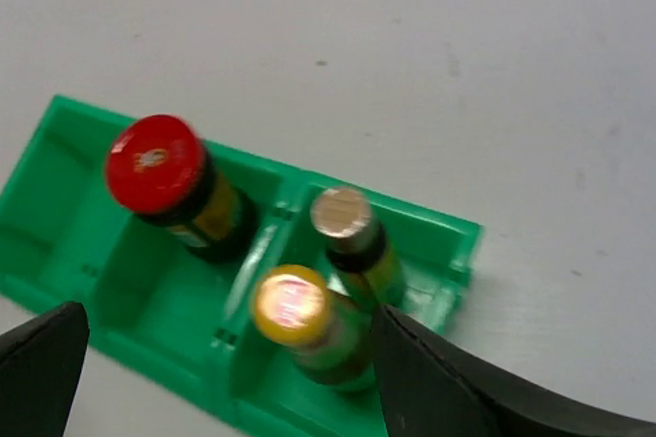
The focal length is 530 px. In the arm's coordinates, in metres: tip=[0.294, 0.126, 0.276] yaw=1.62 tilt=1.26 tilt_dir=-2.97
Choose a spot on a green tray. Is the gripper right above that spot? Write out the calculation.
Green tray: pixel (170, 312)
Going straight down, the gripper lands at: (324, 375)
Offset right in the picture ≈ -0.154 m
Offset up in the picture ≈ 0.072 m
Picture right, in the arm's axes = (cos(yaw), sin(yaw)) = (cos(1.62), sin(1.62)) = (-0.049, 0.999)
Picture up, in the arm's axes = (-sin(yaw), cos(yaw)) = (-0.999, -0.049)
Move = offset right × picture right + offset up × picture up = -0.154 × (-0.049, 0.999) + 0.072 × (-0.999, -0.049) = (-0.064, -0.157) m
Goal = tip + move = (0.294, 0.126) + (-0.064, -0.157) = (0.230, -0.031) m
Length of the move = √((-0.064)² + (-0.157)²) = 0.170 m
Lined up (within 0.02 m)? 0.170 ≥ 0.02, so no
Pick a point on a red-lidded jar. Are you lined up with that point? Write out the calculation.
Red-lidded jar: pixel (163, 177)
Going straight down, the gripper lands at: (324, 375)
Offset right in the picture ≈ -0.091 m
Offset up in the picture ≈ 0.119 m
Picture right, in the arm's axes = (cos(yaw), sin(yaw)) = (cos(1.62), sin(1.62)) = (-0.049, 0.999)
Picture up, in the arm's axes = (-sin(yaw), cos(yaw)) = (-0.999, -0.049)
Move = offset right × picture right + offset up × picture up = -0.091 × (-0.049, 0.999) + 0.119 × (-0.999, -0.049) = (-0.114, -0.097) m
Goal = tip + move = (0.294, 0.126) + (-0.114, -0.097) = (0.180, 0.029) m
Length of the move = √((-0.114)² + (-0.097)²) = 0.150 m
Lined up (within 0.02 m)? 0.150 ≥ 0.02, so no
